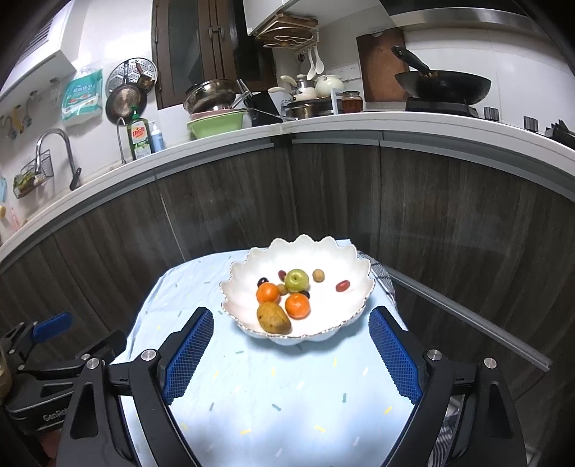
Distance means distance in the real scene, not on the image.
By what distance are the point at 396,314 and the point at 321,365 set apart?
0.530ft

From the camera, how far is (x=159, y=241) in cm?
59.9

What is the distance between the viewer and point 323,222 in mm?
726

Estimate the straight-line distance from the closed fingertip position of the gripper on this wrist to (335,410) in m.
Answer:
0.22

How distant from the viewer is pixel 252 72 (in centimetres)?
107.4

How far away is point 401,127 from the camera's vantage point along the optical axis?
0.34 m

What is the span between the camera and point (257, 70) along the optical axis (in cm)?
108.4

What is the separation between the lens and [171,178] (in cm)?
55.6

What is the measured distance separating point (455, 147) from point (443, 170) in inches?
2.16

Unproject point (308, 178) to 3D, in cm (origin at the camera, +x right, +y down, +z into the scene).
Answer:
(5.7, -22.4, 69.9)

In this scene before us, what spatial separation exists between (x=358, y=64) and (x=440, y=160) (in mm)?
920

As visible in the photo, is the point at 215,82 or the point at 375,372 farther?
the point at 215,82

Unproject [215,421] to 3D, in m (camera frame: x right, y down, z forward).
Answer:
(-0.107, 0.250, 0.229)

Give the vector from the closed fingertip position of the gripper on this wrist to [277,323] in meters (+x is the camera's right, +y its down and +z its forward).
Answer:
(-0.023, 0.088, 0.218)

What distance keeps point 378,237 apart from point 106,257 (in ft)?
2.62

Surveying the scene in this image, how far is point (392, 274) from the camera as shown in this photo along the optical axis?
21.53 inches

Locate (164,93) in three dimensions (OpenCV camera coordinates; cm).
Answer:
(-69.2, -84.1, 84.3)

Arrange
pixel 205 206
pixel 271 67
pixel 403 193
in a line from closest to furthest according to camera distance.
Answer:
pixel 403 193
pixel 205 206
pixel 271 67

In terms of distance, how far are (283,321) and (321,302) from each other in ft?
0.33

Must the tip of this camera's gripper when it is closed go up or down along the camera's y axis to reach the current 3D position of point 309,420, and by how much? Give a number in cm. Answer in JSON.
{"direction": "down", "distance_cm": 19.3}

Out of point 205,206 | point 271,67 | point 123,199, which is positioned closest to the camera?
point 123,199

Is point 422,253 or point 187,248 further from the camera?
point 187,248

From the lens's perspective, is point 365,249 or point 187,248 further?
point 187,248

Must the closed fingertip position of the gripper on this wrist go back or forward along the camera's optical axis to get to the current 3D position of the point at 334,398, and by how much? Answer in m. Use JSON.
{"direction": "forward", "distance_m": 0.121}

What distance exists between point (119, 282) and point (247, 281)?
472 millimetres

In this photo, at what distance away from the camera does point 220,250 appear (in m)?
0.73

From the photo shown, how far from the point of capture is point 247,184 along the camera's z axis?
2.312 feet
